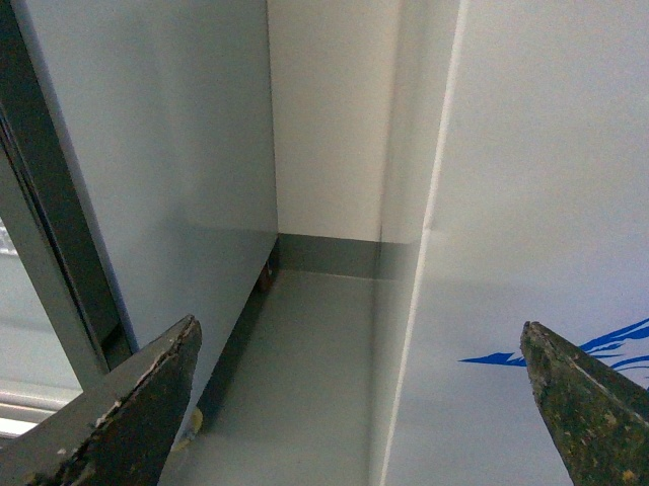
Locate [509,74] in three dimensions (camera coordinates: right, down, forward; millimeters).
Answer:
(76, -72, 165)

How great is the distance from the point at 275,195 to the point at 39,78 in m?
0.57

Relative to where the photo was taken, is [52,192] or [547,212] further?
[52,192]

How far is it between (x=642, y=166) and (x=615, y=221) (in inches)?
1.11

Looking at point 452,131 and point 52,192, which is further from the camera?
point 52,192

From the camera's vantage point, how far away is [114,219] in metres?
0.33

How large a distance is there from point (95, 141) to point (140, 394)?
28.6 centimetres

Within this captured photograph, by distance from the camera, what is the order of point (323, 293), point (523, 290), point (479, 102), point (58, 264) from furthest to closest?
point (323, 293) > point (58, 264) > point (523, 290) > point (479, 102)

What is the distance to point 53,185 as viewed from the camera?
273mm

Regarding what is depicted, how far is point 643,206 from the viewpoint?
0.19 meters

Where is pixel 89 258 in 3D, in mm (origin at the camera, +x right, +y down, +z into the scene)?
(-184, 8, 316)

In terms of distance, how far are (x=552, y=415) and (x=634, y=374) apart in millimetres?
213

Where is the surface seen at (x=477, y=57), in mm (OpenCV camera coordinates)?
(62, -78, 163)

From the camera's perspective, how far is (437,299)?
235 millimetres

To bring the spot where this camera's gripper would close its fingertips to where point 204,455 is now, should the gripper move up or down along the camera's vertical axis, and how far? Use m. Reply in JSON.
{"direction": "down", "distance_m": 0.285}

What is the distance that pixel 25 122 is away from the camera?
248 millimetres

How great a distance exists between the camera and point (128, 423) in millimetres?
69

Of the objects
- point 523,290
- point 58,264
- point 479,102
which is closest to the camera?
point 479,102

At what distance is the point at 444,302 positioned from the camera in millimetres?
235

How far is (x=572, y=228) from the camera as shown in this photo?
200mm

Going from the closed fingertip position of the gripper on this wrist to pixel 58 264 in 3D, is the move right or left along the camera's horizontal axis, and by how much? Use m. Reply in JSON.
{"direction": "left", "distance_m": 0.203}

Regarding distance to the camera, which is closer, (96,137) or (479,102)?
(479,102)

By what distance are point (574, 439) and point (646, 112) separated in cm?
15.3

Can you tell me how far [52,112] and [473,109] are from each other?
0.26 metres

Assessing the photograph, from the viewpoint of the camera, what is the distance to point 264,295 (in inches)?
33.24

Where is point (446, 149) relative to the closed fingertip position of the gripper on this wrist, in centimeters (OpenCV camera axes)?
(4.8, -6.8, 8.6)

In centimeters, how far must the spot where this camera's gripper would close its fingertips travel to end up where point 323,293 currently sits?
75.1
